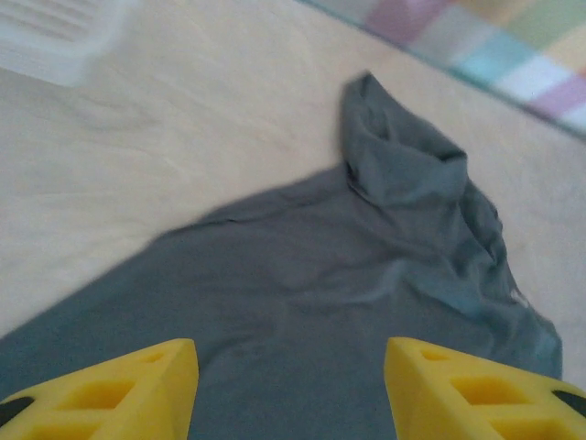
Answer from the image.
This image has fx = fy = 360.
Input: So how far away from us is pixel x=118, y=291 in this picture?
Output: approximately 11.8 inches
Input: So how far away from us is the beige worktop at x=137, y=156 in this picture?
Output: approximately 13.2 inches
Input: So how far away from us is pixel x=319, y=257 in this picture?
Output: approximately 15.2 inches
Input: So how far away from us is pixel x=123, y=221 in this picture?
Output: approximately 12.4 inches
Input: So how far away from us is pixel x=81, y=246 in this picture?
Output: approximately 11.7 inches
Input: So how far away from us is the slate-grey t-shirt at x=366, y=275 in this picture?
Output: approximately 15.9 inches
